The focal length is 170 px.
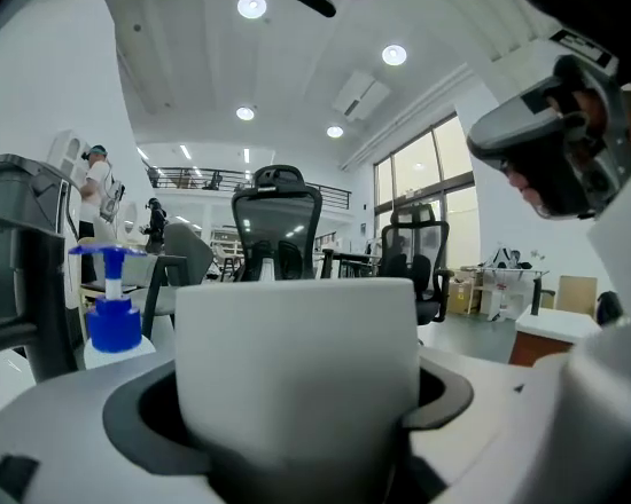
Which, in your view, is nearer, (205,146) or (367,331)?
(367,331)

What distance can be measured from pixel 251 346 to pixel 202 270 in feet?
3.052

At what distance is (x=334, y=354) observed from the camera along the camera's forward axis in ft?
0.199

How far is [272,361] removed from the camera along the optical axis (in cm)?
5.7

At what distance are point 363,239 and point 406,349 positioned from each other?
19.107ft

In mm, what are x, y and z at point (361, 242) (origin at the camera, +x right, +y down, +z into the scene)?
(1541, -327, 5705)

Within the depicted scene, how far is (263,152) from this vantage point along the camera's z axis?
225.40 inches

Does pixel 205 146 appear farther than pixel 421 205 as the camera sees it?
Yes

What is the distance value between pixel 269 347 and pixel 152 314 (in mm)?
694

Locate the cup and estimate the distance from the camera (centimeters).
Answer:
(297, 371), 5.8 centimeters

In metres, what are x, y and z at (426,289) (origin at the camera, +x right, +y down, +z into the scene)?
(0.756, 0.246, 1.075)

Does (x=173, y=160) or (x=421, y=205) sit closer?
(x=421, y=205)

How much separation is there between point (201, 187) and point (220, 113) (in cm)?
259.4

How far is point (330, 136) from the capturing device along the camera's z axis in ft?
18.027

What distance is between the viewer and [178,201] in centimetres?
456.3

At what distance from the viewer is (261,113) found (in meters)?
4.663

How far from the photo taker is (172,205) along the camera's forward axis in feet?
15.071

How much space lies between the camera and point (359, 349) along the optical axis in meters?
0.063
